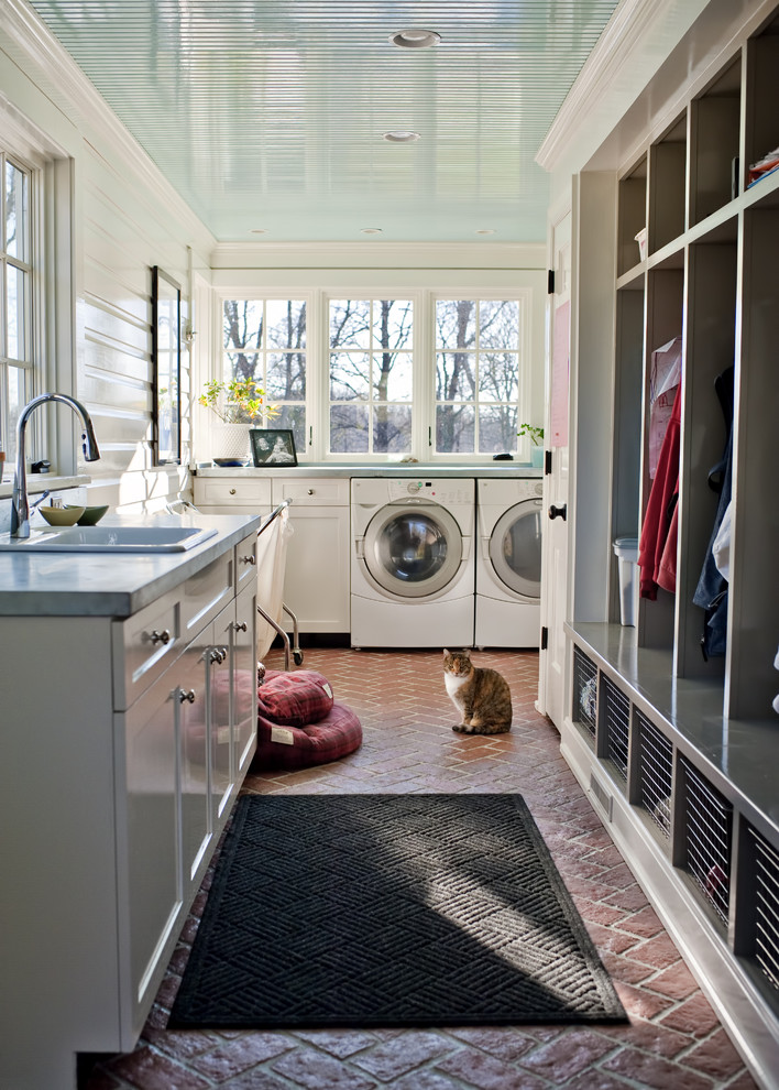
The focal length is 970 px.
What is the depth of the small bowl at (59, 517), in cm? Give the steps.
Endpoints: (38, 508), (85, 508)
Actual span ≈ 13.8 cm
Apparent span = 85 - 38 = 47 px
Depth = focal length · actual span / apparent span = 970 · 13.8 / 47 = 284.8 cm
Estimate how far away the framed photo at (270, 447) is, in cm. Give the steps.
Endpoints: (250, 447), (295, 447)
Actual span ≈ 28.1 cm
Apparent span = 295 - 250 = 45 px
Depth = focal length · actual span / apparent span = 970 · 28.1 / 45 = 605.7 cm
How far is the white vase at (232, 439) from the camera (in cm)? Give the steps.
Endpoints: (229, 423), (229, 460)
Actual span ≈ 23.7 cm
Apparent span = 460 - 423 = 37 px
Depth = focal length · actual span / apparent span = 970 · 23.7 / 37 = 621.3 cm
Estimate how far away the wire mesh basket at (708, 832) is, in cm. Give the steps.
Endpoints: (681, 758), (725, 926)
Actual span ≈ 39.4 cm
Apparent span = √((725 - 681)² + (926 - 758)²) = 174 px
Depth = focal length · actual span / apparent span = 970 · 39.4 / 174 = 219.6 cm
